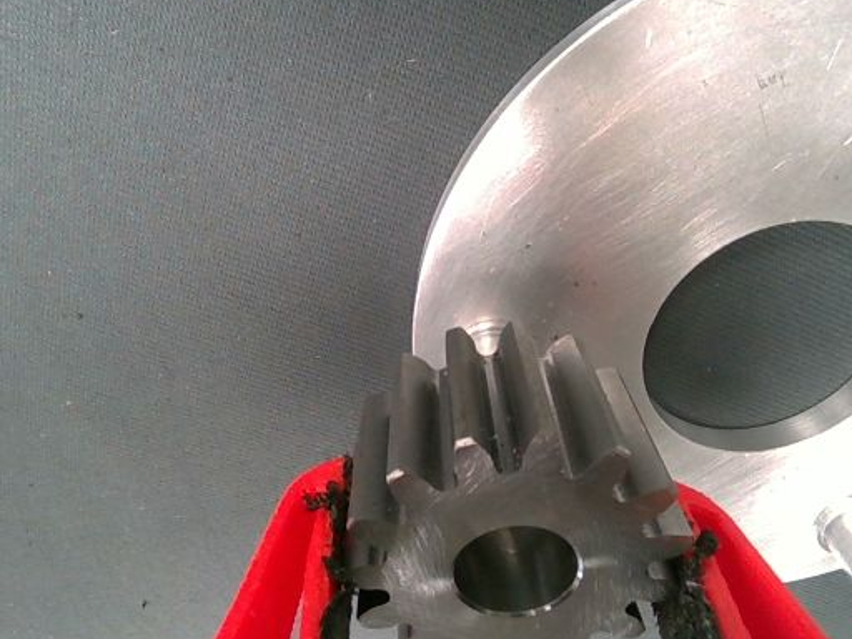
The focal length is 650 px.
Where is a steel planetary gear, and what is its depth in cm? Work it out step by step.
Position in the image: (516, 516)
Edges: (351, 494), (673, 503)
Size in pixels = √((673 - 351)² + (503 - 494)²) = 322 px
True size ≈ 3.6 cm
Depth = focal length · true size / size in pixels = 650 · 3.6 / 322 = 7.3 cm
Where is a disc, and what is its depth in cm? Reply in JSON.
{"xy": [749, 117], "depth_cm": 9.7}
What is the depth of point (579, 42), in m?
0.09
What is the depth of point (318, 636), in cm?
6.8
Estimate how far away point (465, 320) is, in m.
0.11
